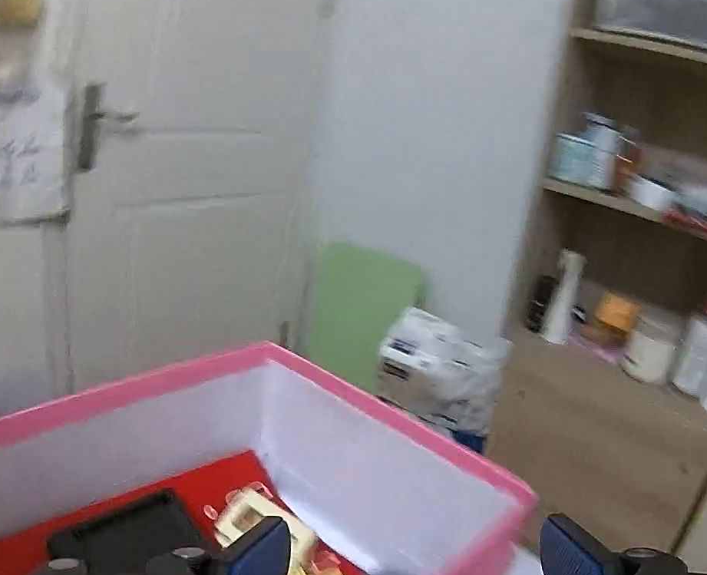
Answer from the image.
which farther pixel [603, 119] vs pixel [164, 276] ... pixel [164, 276]
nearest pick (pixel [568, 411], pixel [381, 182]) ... pixel [568, 411]
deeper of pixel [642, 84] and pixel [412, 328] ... pixel [412, 328]
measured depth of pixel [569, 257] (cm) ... 113.2
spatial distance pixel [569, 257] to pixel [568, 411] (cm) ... 32.1
